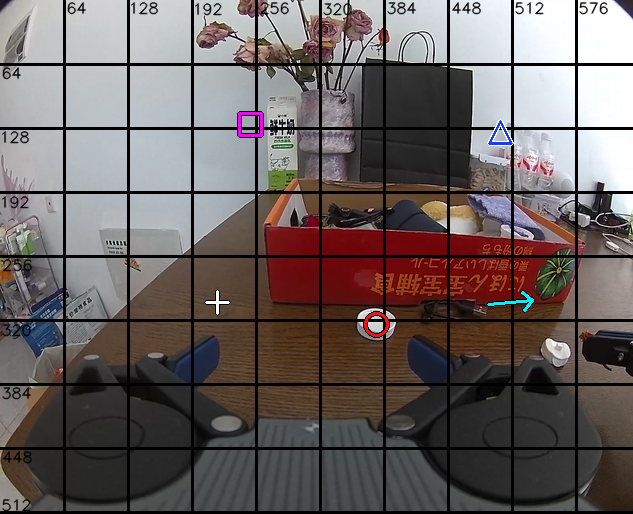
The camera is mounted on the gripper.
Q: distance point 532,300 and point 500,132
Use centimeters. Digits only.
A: 61.6
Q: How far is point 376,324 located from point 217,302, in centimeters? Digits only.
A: 14.2
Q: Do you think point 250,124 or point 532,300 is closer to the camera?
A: point 532,300
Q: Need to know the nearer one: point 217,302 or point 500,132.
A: point 217,302
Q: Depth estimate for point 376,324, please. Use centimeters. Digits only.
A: 21.6
